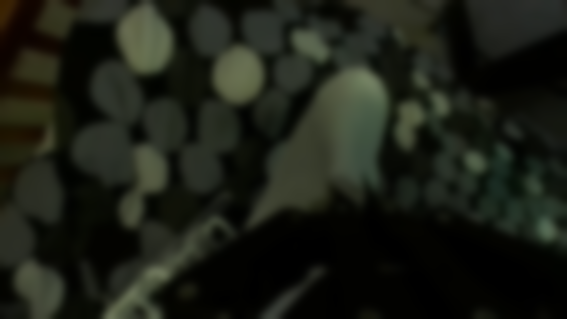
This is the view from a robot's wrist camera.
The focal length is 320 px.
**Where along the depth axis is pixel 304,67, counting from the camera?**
about 577 millimetres

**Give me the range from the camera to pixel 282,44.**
about 583 millimetres

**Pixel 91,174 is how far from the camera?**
about 561 millimetres

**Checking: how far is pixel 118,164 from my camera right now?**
about 575 millimetres

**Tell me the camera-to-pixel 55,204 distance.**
about 562 millimetres

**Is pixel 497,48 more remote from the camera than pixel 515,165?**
yes

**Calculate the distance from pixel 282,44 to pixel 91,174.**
about 405 millimetres

